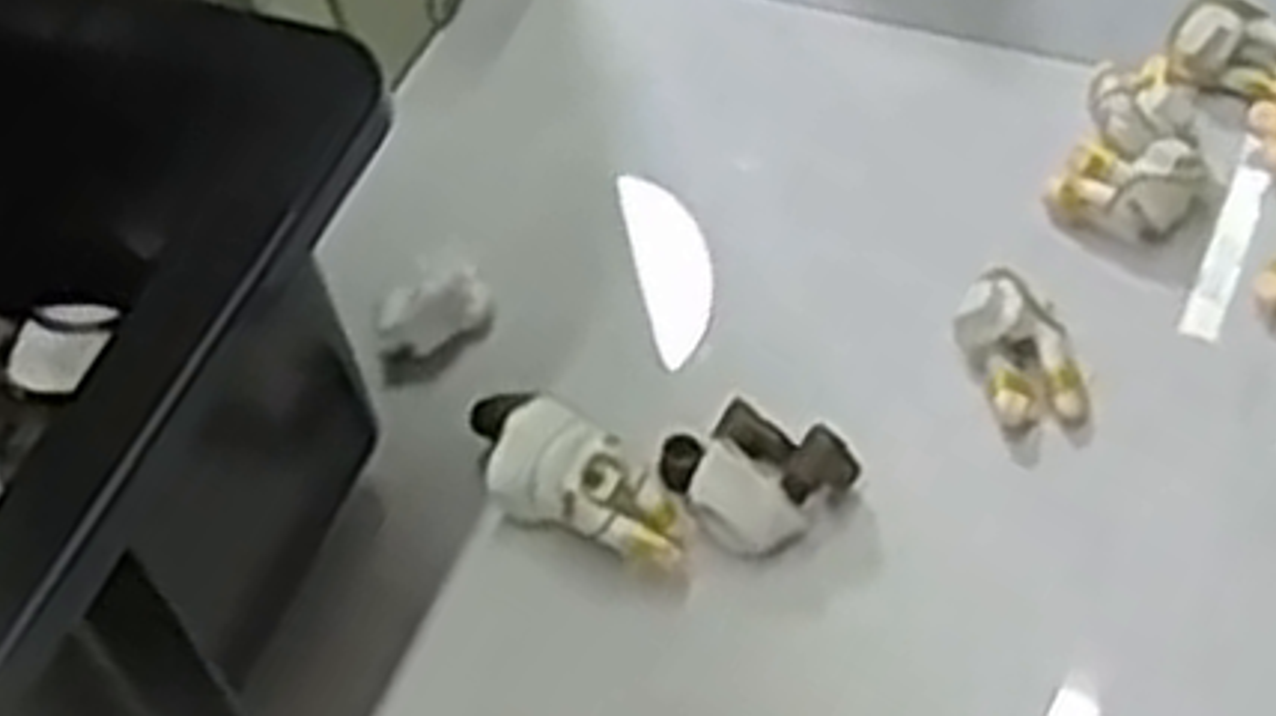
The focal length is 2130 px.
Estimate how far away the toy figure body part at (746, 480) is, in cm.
40.2
